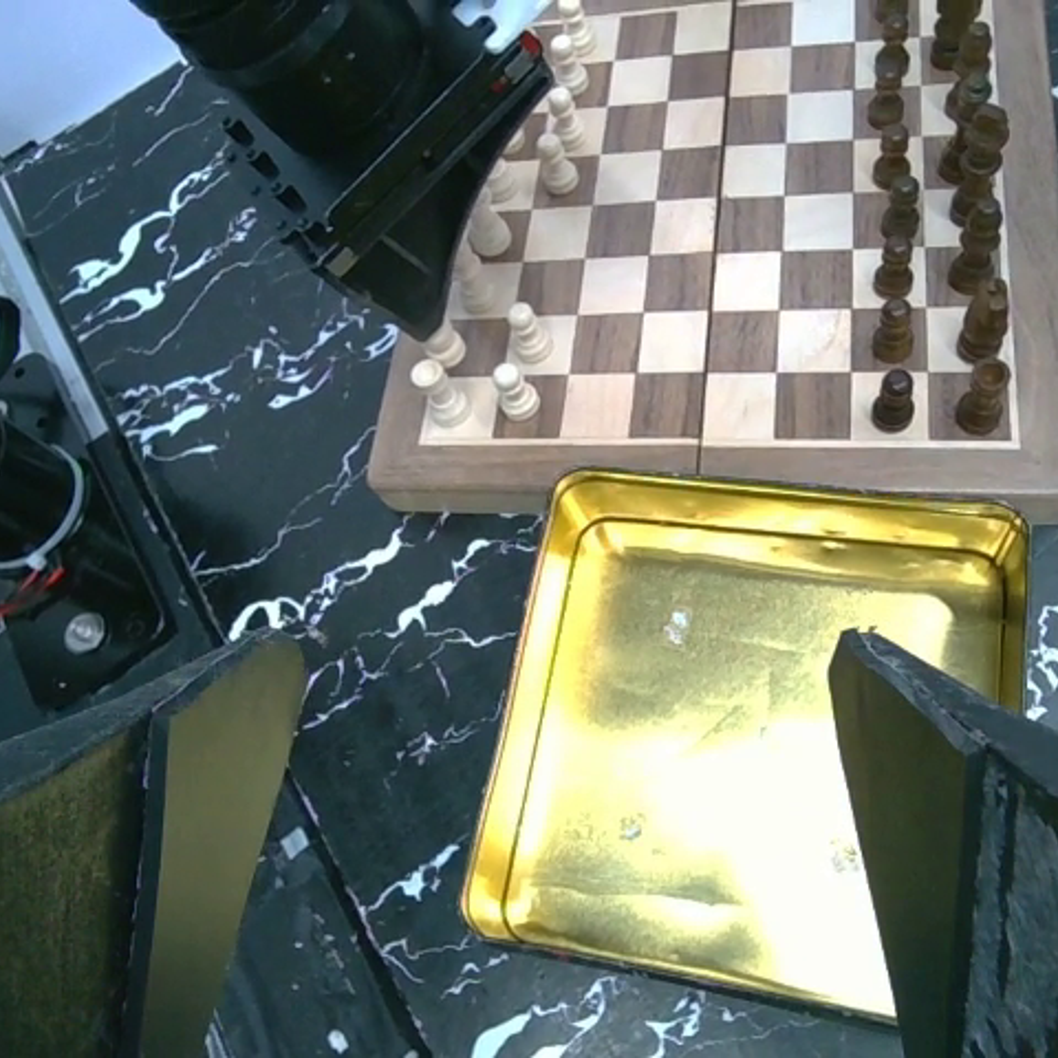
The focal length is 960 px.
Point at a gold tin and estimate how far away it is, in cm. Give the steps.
Location: (776, 503)
Opposite edges: (701, 982), (805, 490)
Apparent size = √((805 - 701)² + (982 - 490)²) = 503 px
Real size ≈ 17.7 cm
Distance from the camera = focal length · real size / apparent size = 960 · 17.7 / 503 = 33.8 cm
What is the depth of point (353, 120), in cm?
28.3
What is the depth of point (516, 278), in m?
0.44
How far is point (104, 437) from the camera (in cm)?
48.4
